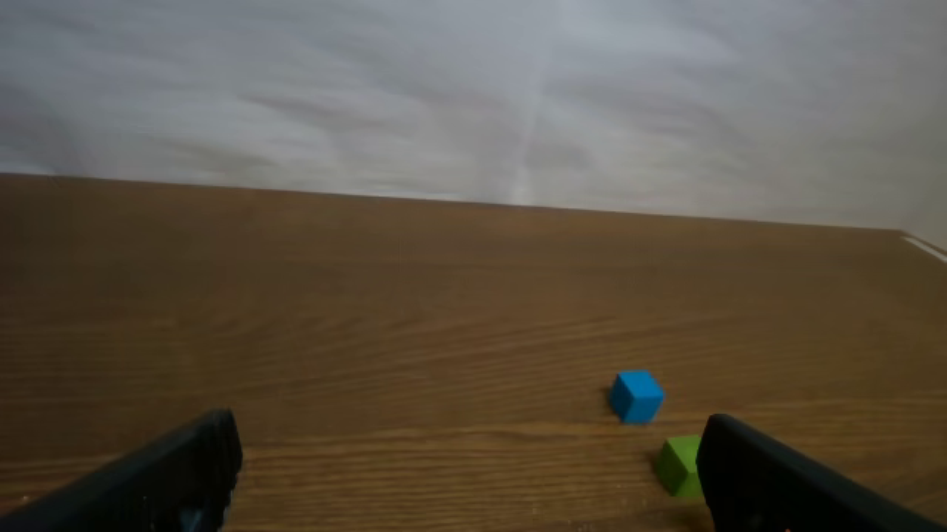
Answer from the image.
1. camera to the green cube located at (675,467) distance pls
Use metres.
~0.300 m.
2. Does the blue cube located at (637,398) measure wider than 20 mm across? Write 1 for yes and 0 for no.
1
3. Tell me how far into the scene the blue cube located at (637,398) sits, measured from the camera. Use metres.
~0.341 m.
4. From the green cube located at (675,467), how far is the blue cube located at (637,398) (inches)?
~2.1 in.
